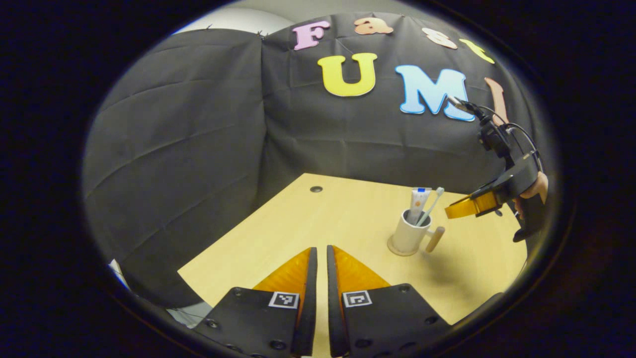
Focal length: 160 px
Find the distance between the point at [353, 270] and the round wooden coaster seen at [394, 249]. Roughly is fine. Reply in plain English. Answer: The real-world distance between the point at [353, 270] and the round wooden coaster seen at [394, 249] is approximately 331 mm.
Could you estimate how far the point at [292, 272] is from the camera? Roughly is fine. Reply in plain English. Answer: Along the camera's viewing axis, the point at [292, 272] is 94 mm out.
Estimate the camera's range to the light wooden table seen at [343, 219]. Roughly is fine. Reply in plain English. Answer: The light wooden table seen at [343, 219] sits 499 mm from the camera.
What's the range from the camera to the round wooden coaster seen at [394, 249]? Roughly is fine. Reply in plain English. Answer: The distance between the lens and the round wooden coaster seen at [394, 249] is 344 mm.
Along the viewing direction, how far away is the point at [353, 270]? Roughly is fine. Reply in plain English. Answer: The range from the camera to the point at [353, 270] is 97 mm.
